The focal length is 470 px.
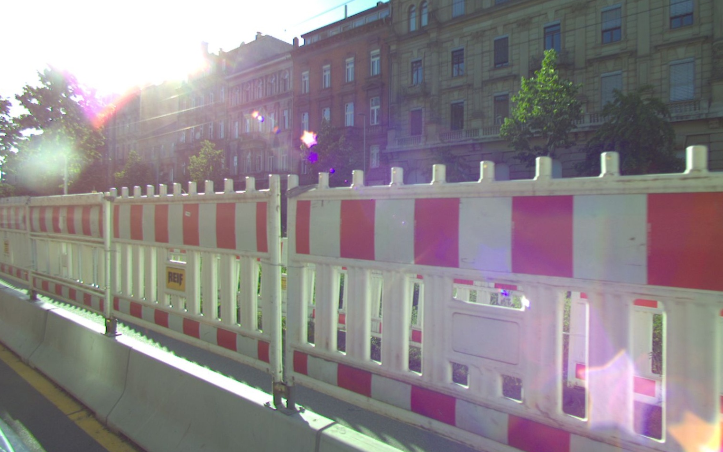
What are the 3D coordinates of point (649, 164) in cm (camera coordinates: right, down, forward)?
(1216, -251, 1943)

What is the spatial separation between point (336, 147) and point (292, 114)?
1002 inches

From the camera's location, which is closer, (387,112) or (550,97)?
(550,97)

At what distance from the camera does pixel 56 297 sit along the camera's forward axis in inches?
331

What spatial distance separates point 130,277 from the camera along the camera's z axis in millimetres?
8700

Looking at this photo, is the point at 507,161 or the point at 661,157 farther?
the point at 507,161

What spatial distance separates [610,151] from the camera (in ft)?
69.9

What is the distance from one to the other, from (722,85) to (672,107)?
89.7 inches

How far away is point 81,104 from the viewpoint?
13.2 meters

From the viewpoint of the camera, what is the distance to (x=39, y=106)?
41.9 feet

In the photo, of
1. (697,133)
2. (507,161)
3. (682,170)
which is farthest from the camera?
(507,161)

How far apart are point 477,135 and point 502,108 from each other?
231 cm

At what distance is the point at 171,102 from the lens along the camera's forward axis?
73.1 meters

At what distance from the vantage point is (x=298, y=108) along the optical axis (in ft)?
145

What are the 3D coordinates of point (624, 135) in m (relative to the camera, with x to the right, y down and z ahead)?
(11.82, -3.94, 20.71)

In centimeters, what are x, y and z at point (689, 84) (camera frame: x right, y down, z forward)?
(1669, -698, 2318)

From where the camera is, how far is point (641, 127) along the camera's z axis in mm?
19685

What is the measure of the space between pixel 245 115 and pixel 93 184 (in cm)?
1630

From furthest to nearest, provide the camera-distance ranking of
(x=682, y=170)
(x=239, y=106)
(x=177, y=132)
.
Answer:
(x=177, y=132) > (x=239, y=106) > (x=682, y=170)

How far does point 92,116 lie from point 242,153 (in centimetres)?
3637

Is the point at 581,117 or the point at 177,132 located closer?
the point at 581,117

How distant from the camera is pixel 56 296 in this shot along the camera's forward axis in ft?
27.8

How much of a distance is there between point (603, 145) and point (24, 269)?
22261mm
